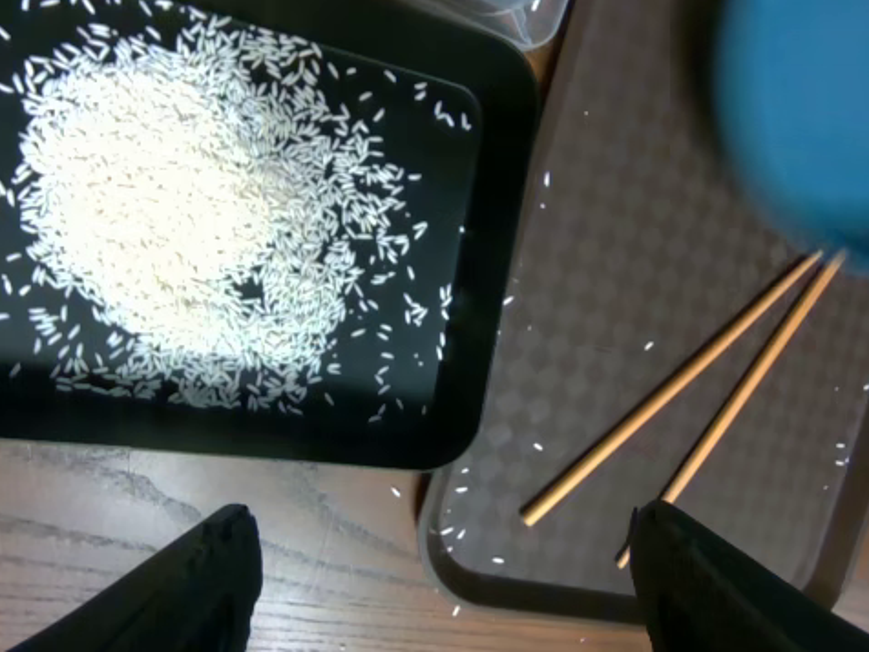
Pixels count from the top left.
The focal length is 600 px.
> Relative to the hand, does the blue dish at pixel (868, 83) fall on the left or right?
right
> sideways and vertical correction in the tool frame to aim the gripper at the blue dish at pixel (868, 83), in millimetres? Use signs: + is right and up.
(238, 49)
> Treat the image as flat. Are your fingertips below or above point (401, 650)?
above
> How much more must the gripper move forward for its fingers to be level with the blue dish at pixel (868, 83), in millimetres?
282
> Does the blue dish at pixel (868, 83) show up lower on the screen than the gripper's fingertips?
no
